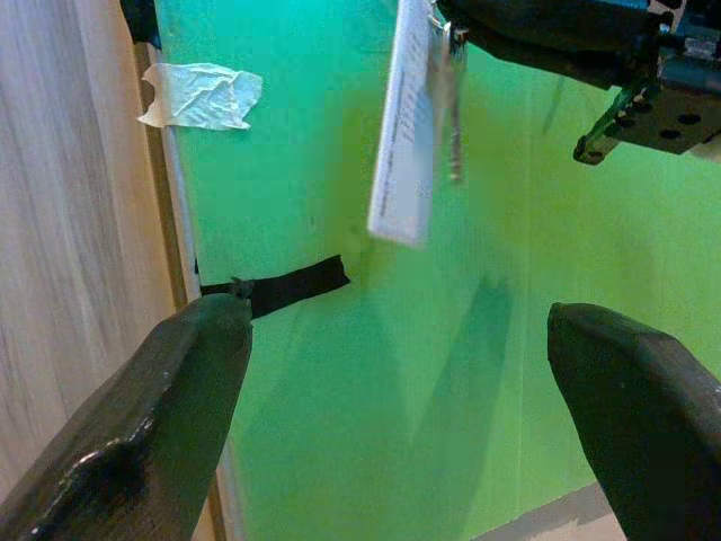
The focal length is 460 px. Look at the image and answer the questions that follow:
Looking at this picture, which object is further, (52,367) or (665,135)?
(52,367)

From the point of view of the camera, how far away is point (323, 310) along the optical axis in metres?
0.216

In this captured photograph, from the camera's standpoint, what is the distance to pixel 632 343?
2.90 inches

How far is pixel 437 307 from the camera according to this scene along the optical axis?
241 mm

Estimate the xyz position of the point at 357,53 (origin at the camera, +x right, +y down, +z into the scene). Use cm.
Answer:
(-0.3, -9.3, 19.7)

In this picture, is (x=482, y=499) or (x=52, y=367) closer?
(x=482, y=499)

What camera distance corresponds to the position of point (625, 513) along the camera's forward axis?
0.075 meters

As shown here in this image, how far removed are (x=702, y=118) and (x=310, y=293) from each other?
0.516 ft

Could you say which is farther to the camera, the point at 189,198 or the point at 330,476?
the point at 330,476

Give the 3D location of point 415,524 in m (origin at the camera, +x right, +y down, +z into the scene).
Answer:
(0.029, 0.148, 0.264)

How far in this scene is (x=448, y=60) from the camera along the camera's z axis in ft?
0.555

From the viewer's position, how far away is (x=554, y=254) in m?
0.264

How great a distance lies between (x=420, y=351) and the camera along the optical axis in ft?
0.794

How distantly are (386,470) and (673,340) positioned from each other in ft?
0.670

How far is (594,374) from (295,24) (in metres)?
0.171

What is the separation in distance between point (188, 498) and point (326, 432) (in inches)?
6.47

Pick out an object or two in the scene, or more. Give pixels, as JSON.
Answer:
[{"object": "key", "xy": [453, 113]}]

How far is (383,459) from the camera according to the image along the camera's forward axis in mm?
246
